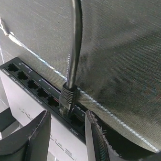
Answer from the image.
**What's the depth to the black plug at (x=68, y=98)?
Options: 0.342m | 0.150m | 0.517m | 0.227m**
0.150m

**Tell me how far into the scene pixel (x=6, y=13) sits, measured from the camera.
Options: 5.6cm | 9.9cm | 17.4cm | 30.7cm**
17.4cm

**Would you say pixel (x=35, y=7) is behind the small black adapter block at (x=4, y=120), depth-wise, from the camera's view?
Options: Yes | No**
No

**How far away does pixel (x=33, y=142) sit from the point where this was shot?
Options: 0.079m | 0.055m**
0.079m

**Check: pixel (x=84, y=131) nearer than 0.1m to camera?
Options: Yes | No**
No

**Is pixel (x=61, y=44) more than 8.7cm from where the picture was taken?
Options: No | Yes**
Yes

